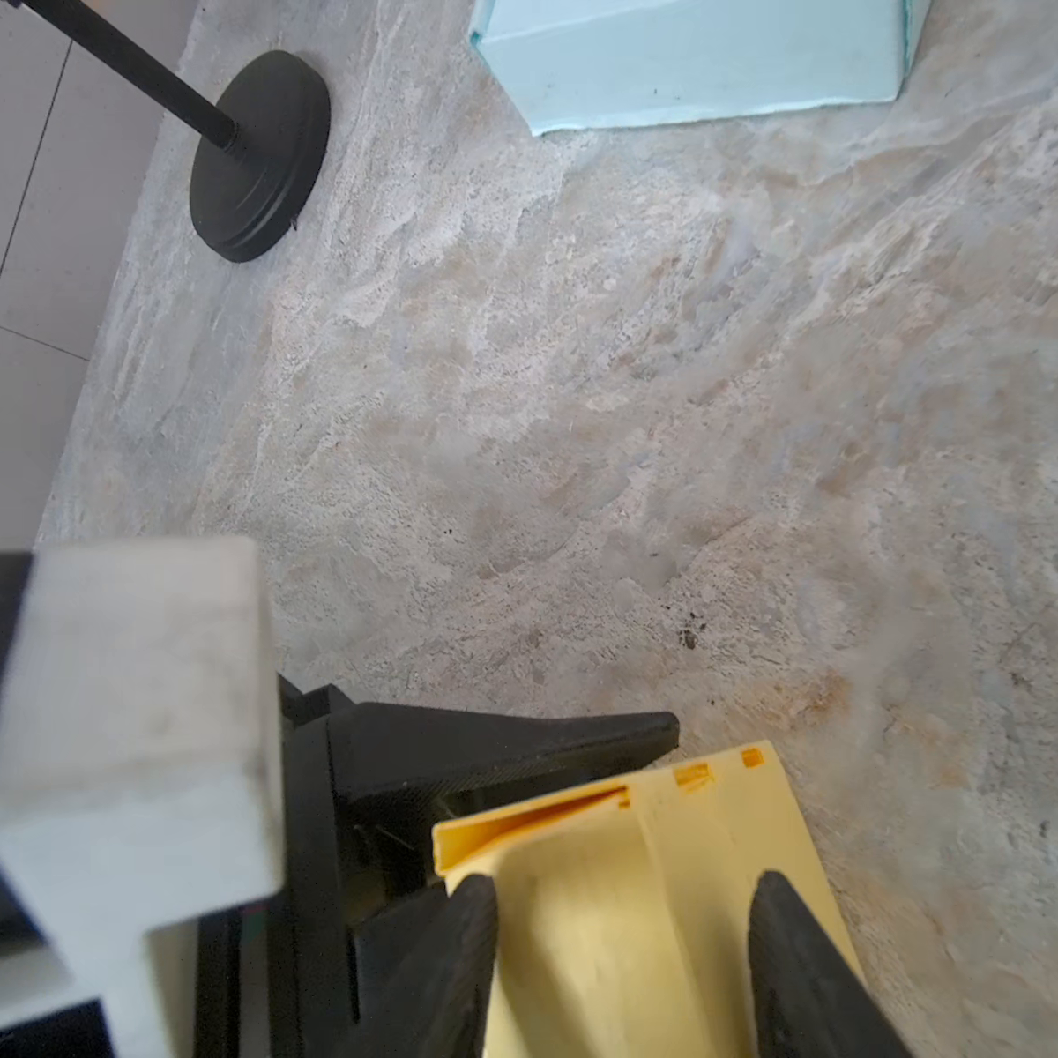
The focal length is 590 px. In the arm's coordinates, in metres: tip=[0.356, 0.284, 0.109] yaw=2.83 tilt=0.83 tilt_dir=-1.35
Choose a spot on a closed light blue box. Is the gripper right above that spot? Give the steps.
Closed light blue box: pixel (695, 54)
Going straight down, the gripper lands at: (605, 910)
Error right in the image ≈ 0.001 m
Error up in the image ≈ 0.226 m
Image right, in the arm's axes = (cos(yaw), sin(yaw)) = (cos(2.83), sin(2.83)) = (-0.952, 0.307)
Image up, in the arm's axes = (-sin(yaw), cos(yaw)) = (-0.307, -0.952)
Move = error right * image right + error up * image up = 0.001 * (-0.952, 0.307) + 0.226 * (-0.307, -0.952) = (-0.070, -0.215) m
Target = tip + move = (0.356, 0.284) + (-0.070, -0.215) = (0.286, 0.069) m
Distance to move = sqrt((-0.070)^2 + (-0.215)^2) = 0.226 m
Lined up (within 0.02 m)? 0.226 >= 0.02, so no
